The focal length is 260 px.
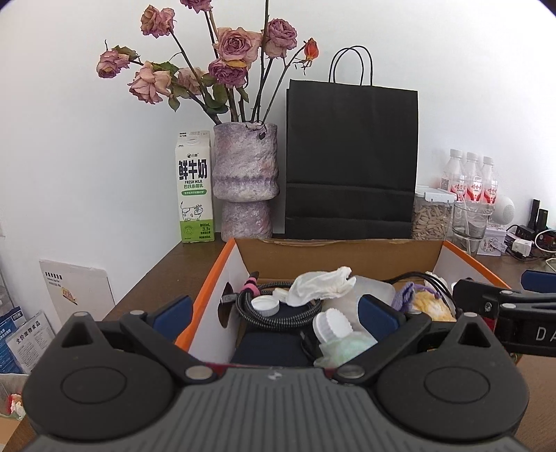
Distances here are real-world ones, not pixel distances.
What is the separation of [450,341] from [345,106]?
460 mm

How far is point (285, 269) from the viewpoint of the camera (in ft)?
1.208

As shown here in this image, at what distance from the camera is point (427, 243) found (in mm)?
348

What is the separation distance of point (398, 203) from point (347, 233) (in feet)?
0.386

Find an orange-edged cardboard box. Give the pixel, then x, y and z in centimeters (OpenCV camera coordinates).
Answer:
[334,252], at (8.1, 2.8, 35.7)

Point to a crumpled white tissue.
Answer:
(321,285)

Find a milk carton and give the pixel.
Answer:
(194,188)

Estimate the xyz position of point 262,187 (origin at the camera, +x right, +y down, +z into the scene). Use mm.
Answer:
(-25, -83, 475)

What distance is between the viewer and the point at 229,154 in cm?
45.2

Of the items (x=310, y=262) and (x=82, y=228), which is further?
(x=82, y=228)

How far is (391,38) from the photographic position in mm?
447

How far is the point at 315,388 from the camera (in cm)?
5.3

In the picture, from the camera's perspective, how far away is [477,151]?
1.671 feet

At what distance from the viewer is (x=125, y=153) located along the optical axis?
1.914ft

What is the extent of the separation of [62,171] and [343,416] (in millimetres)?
936

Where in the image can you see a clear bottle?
(368, 288)

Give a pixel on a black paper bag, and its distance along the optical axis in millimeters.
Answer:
(351, 160), 454 millimeters

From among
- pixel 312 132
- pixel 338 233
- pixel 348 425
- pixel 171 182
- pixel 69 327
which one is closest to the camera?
pixel 348 425

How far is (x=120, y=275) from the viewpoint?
2.309ft

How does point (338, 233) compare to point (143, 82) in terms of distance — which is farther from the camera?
point (338, 233)

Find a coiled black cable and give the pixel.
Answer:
[278,315]

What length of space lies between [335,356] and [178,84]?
0.458m

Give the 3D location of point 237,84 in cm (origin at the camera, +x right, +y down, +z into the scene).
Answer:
(-6.2, -24.2, 37.1)
